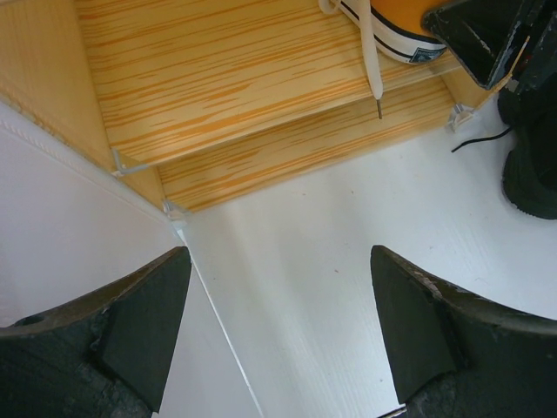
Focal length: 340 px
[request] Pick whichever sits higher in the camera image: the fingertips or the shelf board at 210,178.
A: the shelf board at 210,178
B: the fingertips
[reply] A
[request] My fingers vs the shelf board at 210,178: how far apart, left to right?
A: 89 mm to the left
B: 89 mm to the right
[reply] A
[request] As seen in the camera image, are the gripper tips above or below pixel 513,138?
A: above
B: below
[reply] B
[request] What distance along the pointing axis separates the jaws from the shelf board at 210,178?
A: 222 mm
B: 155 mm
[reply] A
